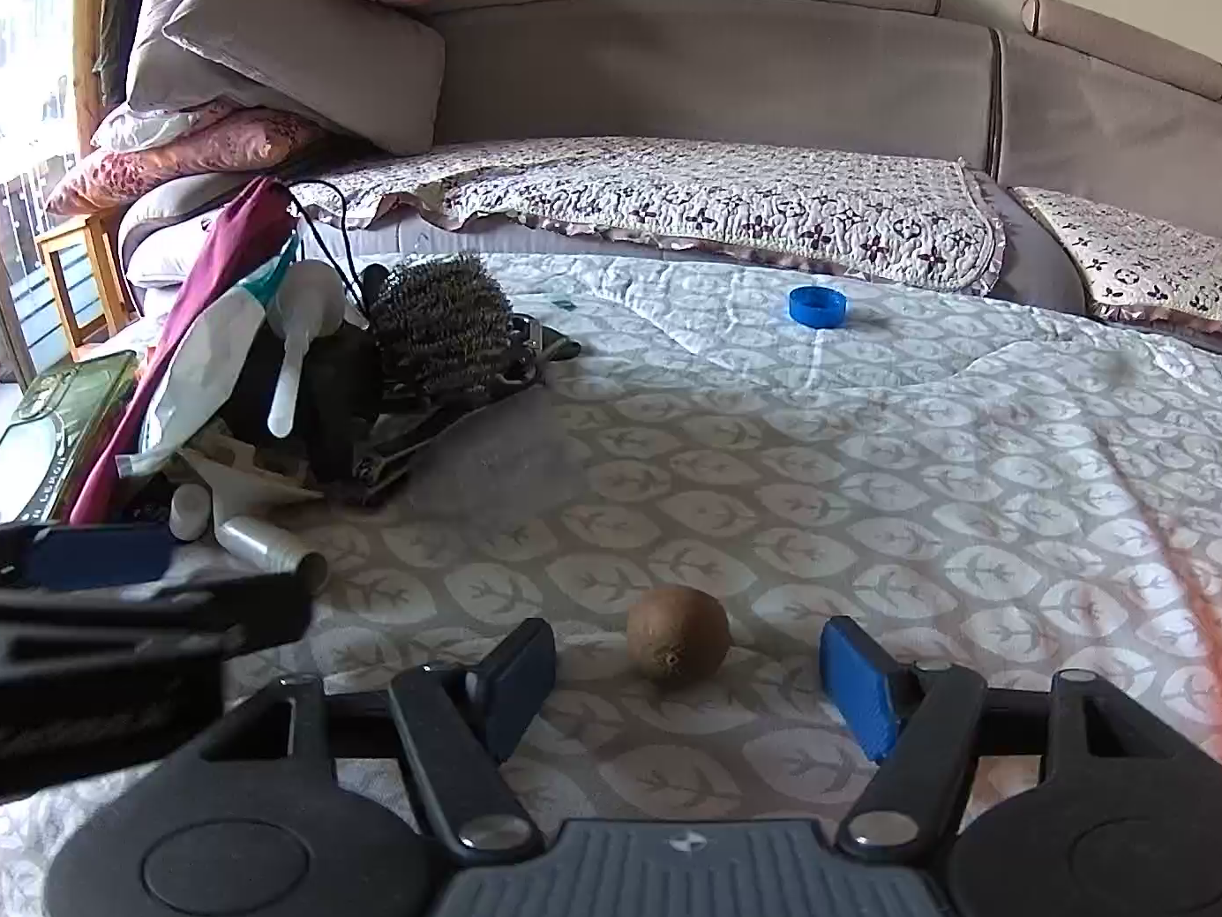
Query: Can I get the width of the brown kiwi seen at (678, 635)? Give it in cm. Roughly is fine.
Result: Approximately 2 centimeters
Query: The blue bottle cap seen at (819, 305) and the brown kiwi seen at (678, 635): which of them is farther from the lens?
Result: The blue bottle cap
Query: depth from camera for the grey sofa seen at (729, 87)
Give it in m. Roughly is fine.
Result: Approximately 1.08 meters
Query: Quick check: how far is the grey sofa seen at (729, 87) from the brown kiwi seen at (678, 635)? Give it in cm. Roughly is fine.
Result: Approximately 124 centimeters
